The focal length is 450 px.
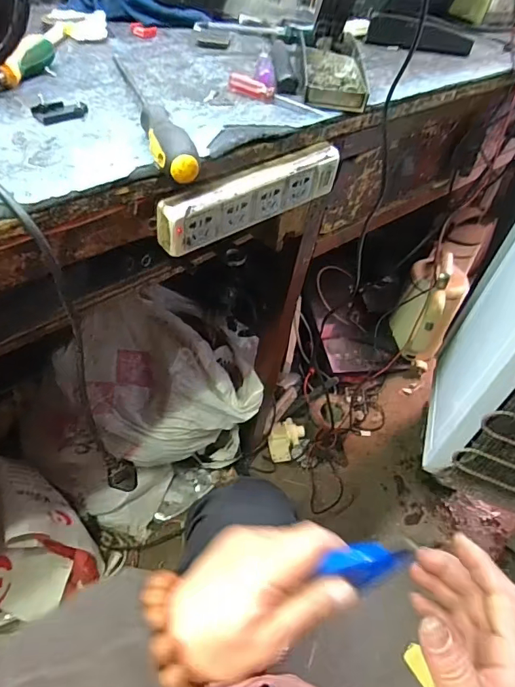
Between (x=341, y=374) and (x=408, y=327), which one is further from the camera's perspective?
(x=408, y=327)

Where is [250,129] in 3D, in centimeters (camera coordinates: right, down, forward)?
(-0.7, -20.6, 43.6)

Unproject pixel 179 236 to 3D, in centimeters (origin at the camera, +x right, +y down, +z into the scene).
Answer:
(-7.1, -9.7, 41.1)

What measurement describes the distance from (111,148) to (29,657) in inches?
15.08

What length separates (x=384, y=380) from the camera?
4.269 ft

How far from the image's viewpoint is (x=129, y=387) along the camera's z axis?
840 mm

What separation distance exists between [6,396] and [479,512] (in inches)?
44.12

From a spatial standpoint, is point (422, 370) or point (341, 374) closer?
point (341, 374)

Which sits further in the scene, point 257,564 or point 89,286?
point 89,286

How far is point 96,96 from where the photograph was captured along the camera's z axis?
46.4cm

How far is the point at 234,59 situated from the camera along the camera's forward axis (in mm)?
577

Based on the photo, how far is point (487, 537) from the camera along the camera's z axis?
1052mm

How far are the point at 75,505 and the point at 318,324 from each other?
2.322 feet

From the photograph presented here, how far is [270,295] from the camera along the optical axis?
907mm

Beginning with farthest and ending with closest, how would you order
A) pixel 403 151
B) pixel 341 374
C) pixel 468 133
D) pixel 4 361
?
1. pixel 341 374
2. pixel 4 361
3. pixel 468 133
4. pixel 403 151

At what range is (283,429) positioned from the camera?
3.619 ft

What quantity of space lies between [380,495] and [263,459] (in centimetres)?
29.5

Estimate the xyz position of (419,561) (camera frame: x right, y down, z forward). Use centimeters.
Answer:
(13.3, 17.9, 37.2)

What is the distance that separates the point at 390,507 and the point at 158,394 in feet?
2.04

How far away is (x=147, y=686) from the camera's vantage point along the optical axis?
0.28 metres

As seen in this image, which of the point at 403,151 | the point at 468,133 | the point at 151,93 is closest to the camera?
the point at 151,93

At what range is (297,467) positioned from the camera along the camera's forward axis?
108.7cm

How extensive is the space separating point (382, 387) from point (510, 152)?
26.10 inches
